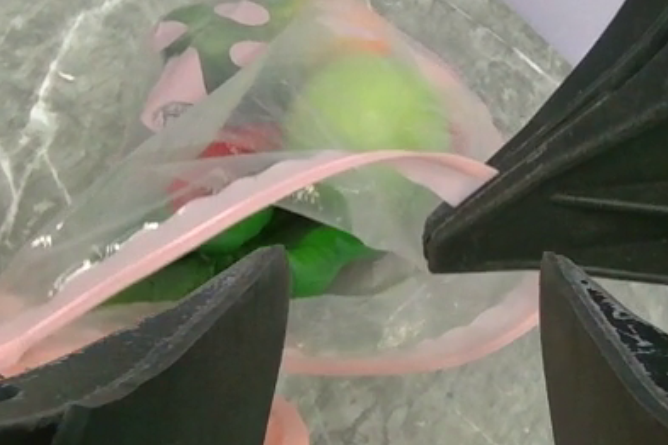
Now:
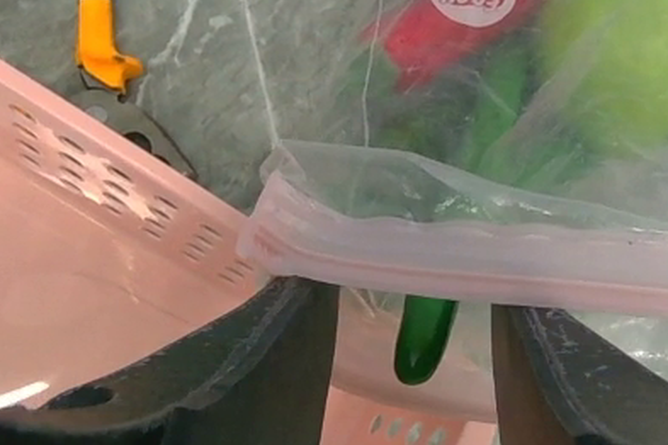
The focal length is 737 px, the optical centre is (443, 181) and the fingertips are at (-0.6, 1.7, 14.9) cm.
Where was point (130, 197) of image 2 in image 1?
out of view
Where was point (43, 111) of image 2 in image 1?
out of view
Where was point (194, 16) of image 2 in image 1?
[20, 206]
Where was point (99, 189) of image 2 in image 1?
out of view
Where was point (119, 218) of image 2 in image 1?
out of view
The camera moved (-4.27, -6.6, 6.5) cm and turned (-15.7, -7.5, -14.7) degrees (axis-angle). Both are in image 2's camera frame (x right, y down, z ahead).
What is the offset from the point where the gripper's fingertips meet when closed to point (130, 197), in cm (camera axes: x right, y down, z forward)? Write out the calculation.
Same point in image 1: out of view, so can't triangulate
Estimated depth ≈ 22.3 cm
Right of the camera = (x - centre x) · depth / focal length = (130 - 443) · 22.3 / 737 = -9.5 cm
Down from the camera = (y - centre y) · depth / focal length = (197 - 181) · 22.3 / 737 = 0.5 cm
From the fingertips = (right, down, depth) - fingertips = (-9.5, 0.5, 22.3) - (-0.6, 1.7, 14.9) = (-8.9, -1.2, 7.4) cm
Between the fingers? no
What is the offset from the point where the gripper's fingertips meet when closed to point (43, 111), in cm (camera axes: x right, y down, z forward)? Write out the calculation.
Same point in image 1: out of view, so can't triangulate
Estimated depth ≈ 19.0 cm
Right of the camera = (x - centre x) · depth / focal length = (43 - 443) · 19.0 / 737 = -10.3 cm
Down from the camera = (y - centre y) · depth / focal length = (111 - 181) · 19.0 / 737 = -1.8 cm
From the fingertips = (right, down, depth) - fingertips = (-10.3, -1.8, 19.0) - (-0.6, 1.7, 14.9) = (-9.7, -3.5, 4.1) cm
Between the fingers? no
